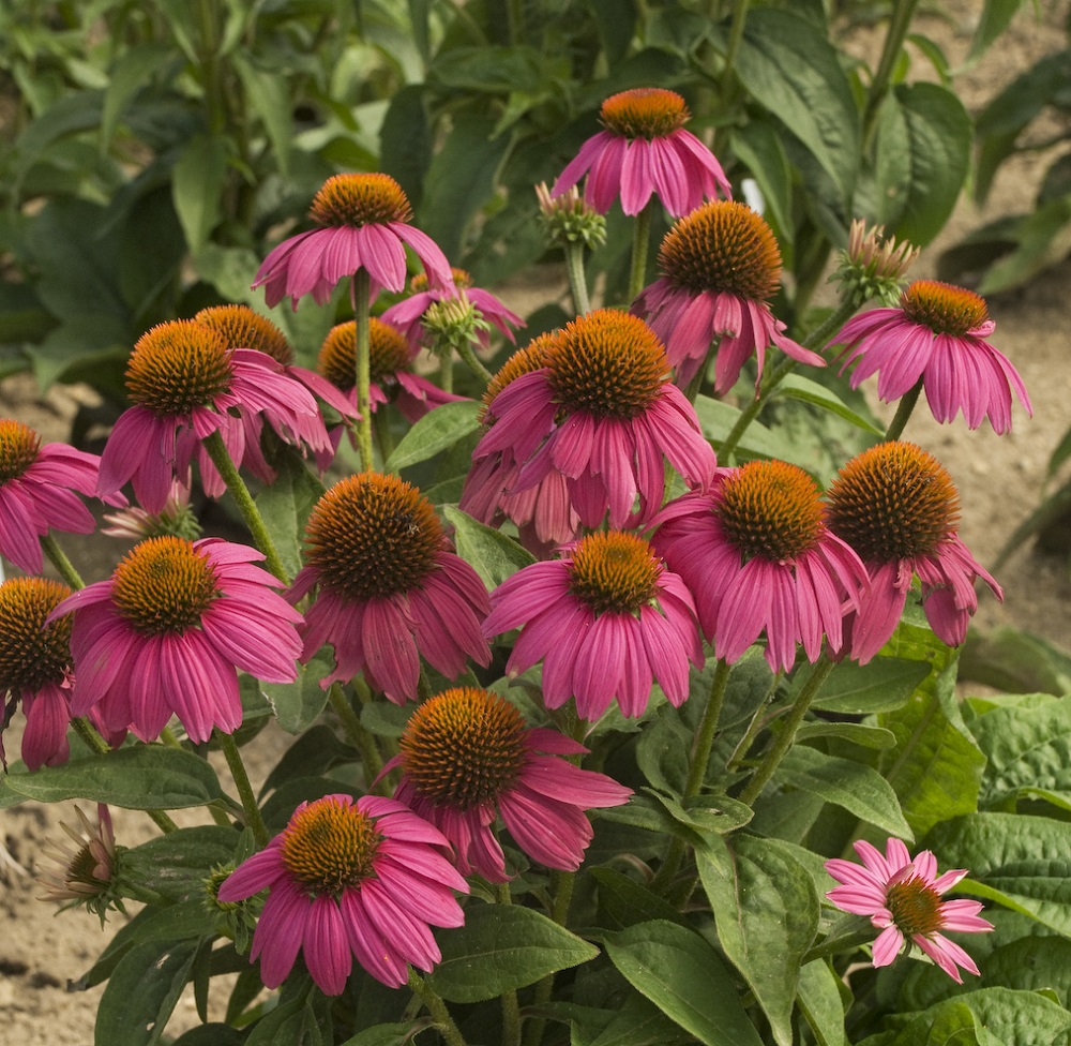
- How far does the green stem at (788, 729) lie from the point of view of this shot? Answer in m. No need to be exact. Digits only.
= 0.71
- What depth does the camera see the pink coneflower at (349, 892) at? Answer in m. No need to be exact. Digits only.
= 0.62
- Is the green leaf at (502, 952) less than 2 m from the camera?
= yes
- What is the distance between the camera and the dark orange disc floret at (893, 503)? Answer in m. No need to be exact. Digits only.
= 0.67
